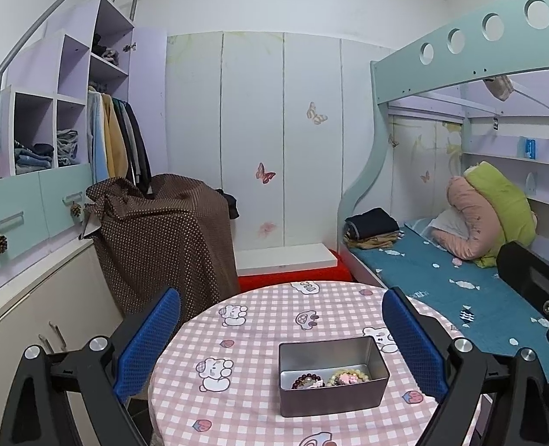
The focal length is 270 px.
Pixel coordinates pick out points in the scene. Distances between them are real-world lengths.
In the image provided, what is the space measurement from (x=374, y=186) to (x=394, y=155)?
0.278m

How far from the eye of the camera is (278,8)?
1369mm

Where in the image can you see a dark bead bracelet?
(305, 379)

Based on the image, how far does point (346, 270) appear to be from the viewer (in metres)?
1.519

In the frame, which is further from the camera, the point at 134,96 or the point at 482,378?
the point at 134,96

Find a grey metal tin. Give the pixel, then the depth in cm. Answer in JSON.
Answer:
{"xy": [332, 374], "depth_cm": 36.6}

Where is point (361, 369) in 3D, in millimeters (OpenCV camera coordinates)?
(139, 238, 370)

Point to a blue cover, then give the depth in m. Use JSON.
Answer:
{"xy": [453, 279], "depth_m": 1.089}

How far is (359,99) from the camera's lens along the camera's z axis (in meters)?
1.590

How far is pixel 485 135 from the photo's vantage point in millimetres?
1499

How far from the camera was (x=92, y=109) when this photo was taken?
0.936 meters

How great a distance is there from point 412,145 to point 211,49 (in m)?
1.547

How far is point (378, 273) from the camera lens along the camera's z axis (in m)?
1.276

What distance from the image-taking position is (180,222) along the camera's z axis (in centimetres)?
90.9

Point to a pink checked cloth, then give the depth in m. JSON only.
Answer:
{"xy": [246, 426], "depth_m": 0.279}

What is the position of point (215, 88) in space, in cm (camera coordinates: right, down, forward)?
(-37.4, -83.1, 148.0)

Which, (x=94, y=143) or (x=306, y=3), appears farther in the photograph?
(x=306, y=3)

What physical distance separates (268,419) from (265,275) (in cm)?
120.0

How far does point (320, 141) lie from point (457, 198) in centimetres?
96.0

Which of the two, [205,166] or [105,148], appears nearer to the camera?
[105,148]

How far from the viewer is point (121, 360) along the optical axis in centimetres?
6.4
